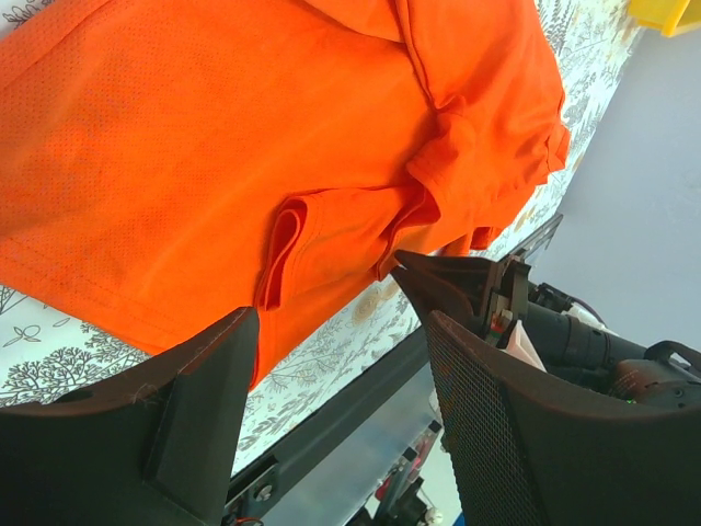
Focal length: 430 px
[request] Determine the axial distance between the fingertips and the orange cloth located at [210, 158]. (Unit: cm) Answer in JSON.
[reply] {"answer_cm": 7.5}
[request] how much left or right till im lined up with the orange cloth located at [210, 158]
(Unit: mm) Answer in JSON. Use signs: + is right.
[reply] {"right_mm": -57}
